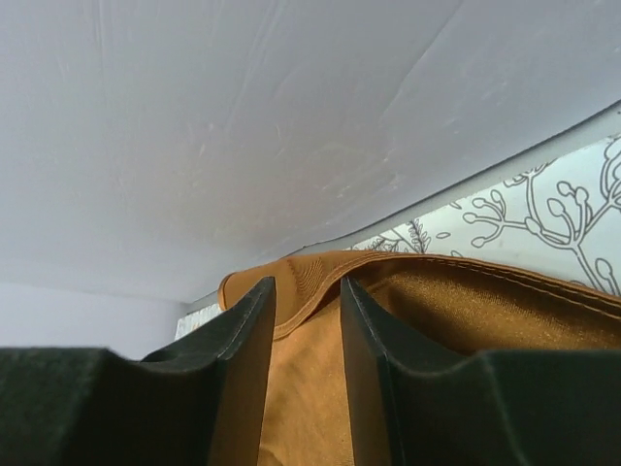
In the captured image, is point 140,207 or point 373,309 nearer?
point 373,309

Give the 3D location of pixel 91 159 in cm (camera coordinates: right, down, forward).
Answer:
(-10.5, -3.7, 18.1)

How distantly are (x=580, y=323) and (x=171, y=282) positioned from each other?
505 millimetres

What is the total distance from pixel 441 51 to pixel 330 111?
0.128ft

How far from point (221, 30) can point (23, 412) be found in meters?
0.10

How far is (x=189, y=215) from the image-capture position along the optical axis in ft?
0.80

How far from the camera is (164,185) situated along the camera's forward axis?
202mm

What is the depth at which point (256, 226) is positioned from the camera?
0.815ft

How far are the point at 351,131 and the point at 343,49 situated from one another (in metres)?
0.04

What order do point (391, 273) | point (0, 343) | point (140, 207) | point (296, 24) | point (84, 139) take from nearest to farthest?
1. point (296, 24)
2. point (391, 273)
3. point (84, 139)
4. point (140, 207)
5. point (0, 343)

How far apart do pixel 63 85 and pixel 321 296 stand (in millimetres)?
131

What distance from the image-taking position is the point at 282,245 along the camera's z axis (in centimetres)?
27.8

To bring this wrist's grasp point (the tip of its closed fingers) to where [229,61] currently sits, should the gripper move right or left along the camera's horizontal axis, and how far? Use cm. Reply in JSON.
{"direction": "left", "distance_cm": 2.2}

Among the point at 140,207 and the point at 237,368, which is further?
the point at 140,207

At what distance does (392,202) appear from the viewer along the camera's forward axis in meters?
0.17

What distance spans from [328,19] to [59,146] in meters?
0.14

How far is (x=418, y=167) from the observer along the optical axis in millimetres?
145

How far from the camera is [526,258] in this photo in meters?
0.10

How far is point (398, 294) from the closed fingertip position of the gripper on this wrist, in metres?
0.04

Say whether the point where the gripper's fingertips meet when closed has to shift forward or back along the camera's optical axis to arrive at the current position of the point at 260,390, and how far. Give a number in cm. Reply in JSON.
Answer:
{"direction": "back", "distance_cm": 3.5}

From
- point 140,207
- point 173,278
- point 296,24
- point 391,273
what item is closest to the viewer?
point 296,24

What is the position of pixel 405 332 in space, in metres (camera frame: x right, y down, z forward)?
(0.023, 0.023, 0.091)

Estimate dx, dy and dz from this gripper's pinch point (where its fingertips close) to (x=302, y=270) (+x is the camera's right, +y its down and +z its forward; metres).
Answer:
(-0.003, -0.001, 0.057)

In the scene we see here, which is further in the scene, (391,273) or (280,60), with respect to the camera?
(391,273)

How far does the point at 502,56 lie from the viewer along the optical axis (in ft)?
0.31

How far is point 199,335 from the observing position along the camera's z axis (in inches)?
3.49

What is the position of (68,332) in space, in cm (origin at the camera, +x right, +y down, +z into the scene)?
(-47.3, 18.5, 73.5)
